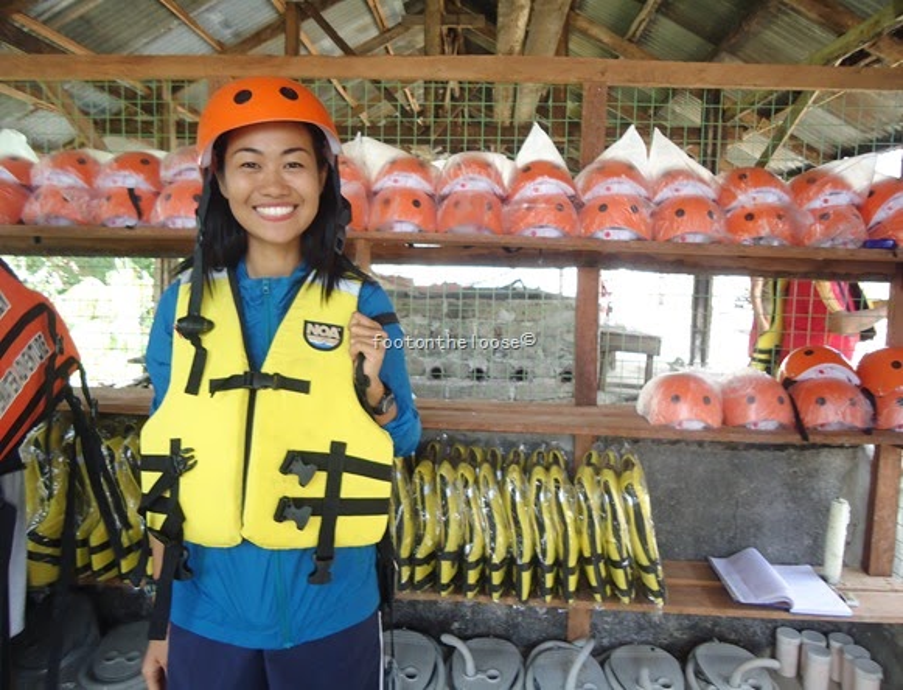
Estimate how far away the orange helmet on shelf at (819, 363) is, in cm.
242.8
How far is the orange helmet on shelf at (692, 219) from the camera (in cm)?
219.7
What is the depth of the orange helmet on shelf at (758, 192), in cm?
229.1
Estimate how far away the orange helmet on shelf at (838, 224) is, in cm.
221.7
